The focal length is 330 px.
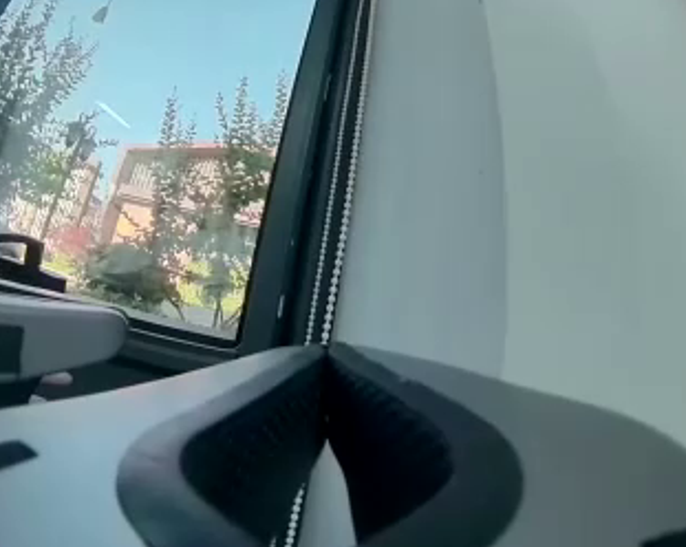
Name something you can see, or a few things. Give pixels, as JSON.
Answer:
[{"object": "window", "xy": [131, 111]}]

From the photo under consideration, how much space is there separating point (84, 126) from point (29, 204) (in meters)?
0.140

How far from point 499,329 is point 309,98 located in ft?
1.181

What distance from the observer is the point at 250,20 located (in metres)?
0.420

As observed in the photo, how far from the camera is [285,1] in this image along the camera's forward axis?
43.0 centimetres

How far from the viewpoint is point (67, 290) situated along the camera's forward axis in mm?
386

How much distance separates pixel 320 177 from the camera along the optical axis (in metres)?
0.341

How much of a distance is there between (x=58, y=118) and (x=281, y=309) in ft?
1.438

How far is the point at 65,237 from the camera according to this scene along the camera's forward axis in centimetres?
38.2

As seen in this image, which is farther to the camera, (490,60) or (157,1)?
(157,1)

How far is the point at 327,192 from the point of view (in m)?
0.332

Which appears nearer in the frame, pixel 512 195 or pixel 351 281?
pixel 512 195

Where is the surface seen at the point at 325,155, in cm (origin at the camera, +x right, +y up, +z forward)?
(-1.9, 12.6, 34.2)

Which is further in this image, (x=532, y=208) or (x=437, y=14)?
(x=437, y=14)

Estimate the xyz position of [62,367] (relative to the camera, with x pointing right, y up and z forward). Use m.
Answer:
(-0.116, -0.046, 0.119)

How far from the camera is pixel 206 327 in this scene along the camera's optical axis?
422 mm

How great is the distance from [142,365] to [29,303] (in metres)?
0.232

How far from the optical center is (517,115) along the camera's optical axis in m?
0.114
